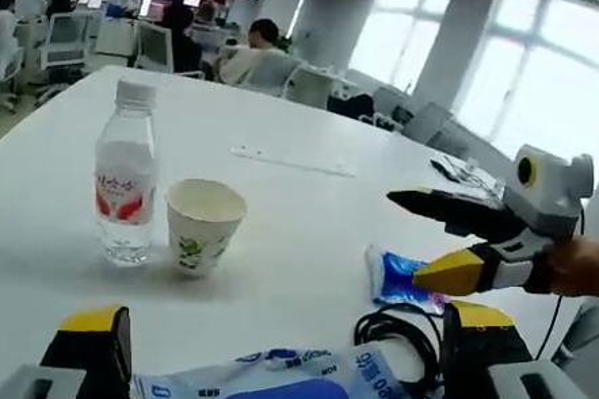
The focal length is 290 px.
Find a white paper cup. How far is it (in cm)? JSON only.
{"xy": [205, 211], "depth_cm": 26.4}
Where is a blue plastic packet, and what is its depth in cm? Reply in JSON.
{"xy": [392, 269], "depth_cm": 34.4}
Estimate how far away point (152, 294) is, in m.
0.24
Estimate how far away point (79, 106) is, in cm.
51.8
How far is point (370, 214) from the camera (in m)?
0.52
